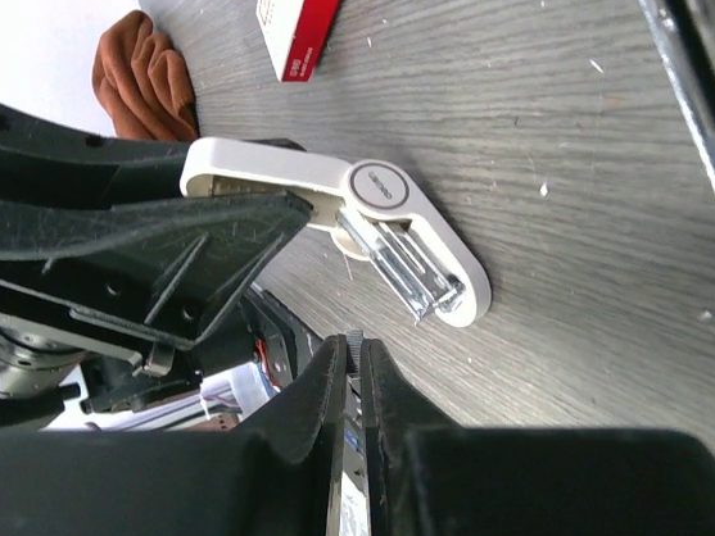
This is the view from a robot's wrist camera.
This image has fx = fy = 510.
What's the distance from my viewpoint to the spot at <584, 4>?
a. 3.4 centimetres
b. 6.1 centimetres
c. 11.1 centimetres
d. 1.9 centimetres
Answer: c
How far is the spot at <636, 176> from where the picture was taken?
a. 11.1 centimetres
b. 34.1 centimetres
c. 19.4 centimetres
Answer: a
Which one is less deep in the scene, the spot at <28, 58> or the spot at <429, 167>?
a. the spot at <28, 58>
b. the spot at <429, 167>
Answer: b
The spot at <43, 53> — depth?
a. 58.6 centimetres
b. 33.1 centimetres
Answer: a
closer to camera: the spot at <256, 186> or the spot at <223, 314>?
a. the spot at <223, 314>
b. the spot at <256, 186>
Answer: b
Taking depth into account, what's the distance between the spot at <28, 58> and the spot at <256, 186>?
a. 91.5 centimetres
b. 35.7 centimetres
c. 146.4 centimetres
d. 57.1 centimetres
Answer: d
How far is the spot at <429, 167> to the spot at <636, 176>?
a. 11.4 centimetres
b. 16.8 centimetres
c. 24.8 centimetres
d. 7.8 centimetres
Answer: d
